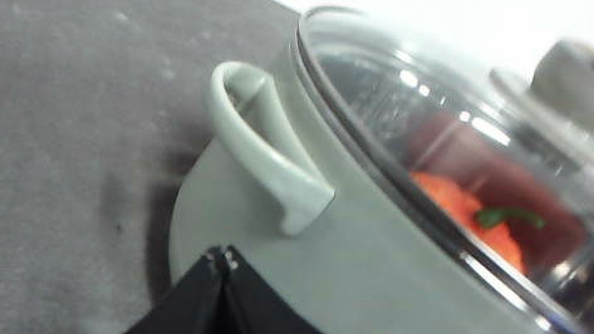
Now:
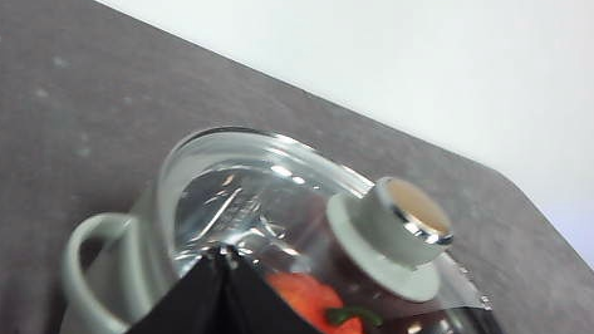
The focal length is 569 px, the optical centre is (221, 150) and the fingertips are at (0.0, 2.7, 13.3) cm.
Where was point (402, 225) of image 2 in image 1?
out of view
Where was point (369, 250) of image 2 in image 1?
[554, 117]
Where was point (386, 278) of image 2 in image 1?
[576, 146]
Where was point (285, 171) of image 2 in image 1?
[410, 78]
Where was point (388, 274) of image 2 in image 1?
[580, 141]
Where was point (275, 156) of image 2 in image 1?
[400, 59]
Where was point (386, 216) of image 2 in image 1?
[579, 70]
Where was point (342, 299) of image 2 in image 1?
[488, 202]
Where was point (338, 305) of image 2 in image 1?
[483, 211]
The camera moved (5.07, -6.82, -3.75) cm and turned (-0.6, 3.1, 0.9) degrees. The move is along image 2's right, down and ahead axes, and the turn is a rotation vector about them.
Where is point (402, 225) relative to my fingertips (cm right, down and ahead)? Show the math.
Same point in image 1: out of view, so can't triangulate
Depth by eye: about 26.7 cm
Right of the camera = (x - centre x) * depth / focal length = (402 - 221) * 26.7 / 569 = 8.5 cm
Down from the camera = (y - centre y) * depth / focal length = (225 - 150) * 26.7 / 569 = 3.5 cm
Offset = (right, down, depth) - fingertips = (8.5, 3.5, 26.7) - (0.0, 2.7, 13.3) = (8.5, 0.8, 13.4) cm
Between the fingers? no
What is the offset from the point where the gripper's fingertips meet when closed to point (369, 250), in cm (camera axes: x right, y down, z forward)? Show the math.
Same point in image 1: (554, 117)
Lens distortion: small
Without the rotation = (554, 117) rotated by (0.6, -3.1, -0.9) degrees = (514, 107)
Shift in x = 514 - 369 = 145 px
Pixels from centre = 514 - 221 = 293 px
Depth = (focal length * move right - pixels from centre * move ahead) / shift = (569 * 5.07 - 293 * (-3.75)) / 145 = (2884.83 - (-1098.75)) / 145 = 3983.58 / 145 = 27.5 cm
Right of the camera = (x - centre x) * depth / focal length = (369 - 221) * 27.5 / 569 = 7.2 cm
Down from the camera = (y - centre y) * depth / focal length = (250 - 150) * 27.5 / 569 = 4.8 cm
Offset = (right, down, depth) - fingertips = (7.2, 4.8, 27.5) - (0.0, 2.7, 13.3) = (7.2, 2.1, 14.2) cm
Between the fingers? no
